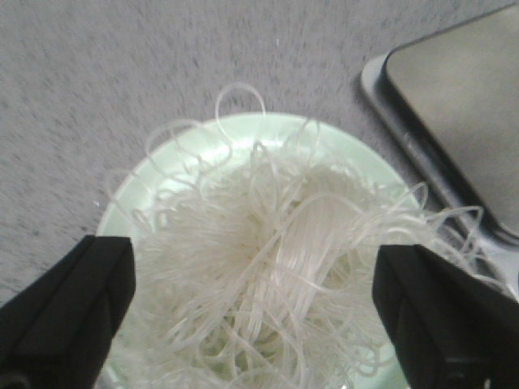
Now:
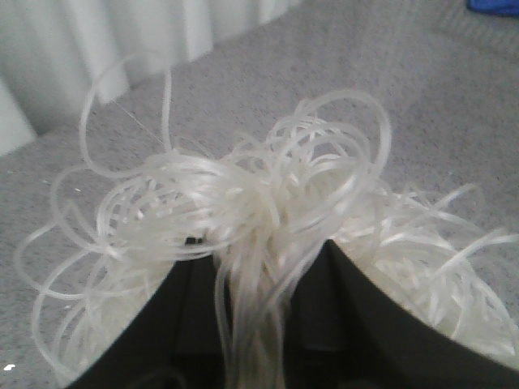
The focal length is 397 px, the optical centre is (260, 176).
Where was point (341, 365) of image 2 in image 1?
on the gripper
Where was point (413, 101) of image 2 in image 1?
out of view
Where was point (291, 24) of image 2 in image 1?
out of view
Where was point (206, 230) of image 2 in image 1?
moved
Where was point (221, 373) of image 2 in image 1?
on the gripper
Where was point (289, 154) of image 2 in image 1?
moved
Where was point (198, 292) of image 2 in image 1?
on the gripper
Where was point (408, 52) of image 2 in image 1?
out of view
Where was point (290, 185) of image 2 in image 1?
moved
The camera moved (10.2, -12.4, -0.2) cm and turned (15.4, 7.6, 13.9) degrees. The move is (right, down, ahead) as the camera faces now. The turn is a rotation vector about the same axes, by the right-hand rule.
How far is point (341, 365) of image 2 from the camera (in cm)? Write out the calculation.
Match in image 1: it moves with the camera, so can't triangulate
Depth by eye ≈ 7.9 cm
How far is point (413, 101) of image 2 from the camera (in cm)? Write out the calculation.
Match in image 1: out of view, so can't triangulate
Depth by eye ≈ 48.8 cm
